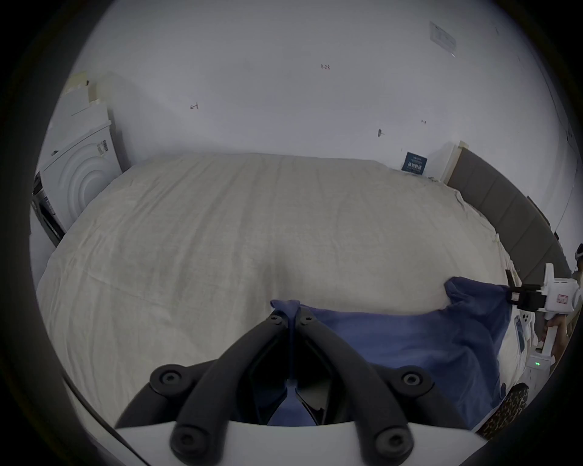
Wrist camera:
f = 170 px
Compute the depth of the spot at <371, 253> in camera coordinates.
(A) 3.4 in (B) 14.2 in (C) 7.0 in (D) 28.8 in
B
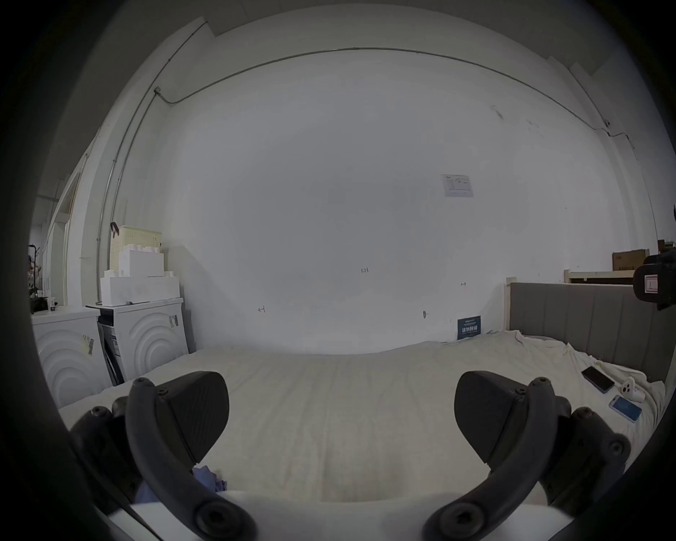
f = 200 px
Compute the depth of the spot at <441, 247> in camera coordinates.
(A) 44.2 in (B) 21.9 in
A
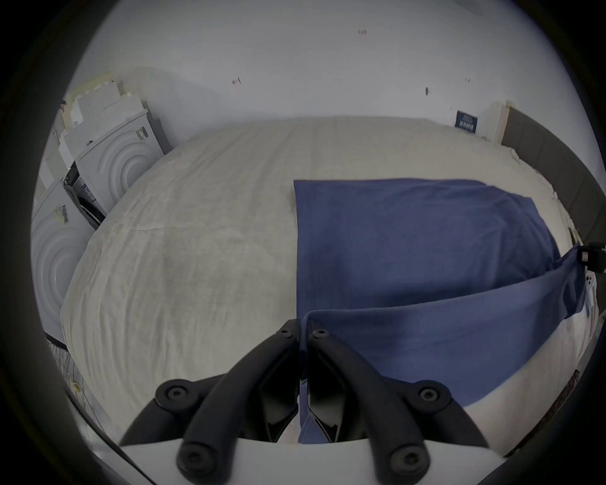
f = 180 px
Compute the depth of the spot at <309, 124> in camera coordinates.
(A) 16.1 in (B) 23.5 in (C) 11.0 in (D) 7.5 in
B
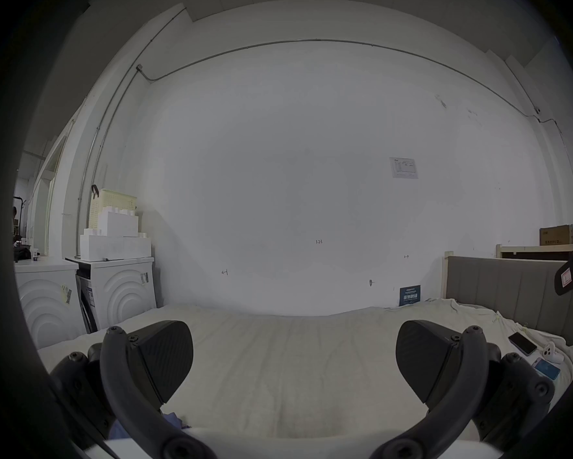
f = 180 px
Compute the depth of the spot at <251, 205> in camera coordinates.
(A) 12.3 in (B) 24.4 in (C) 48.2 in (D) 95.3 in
C
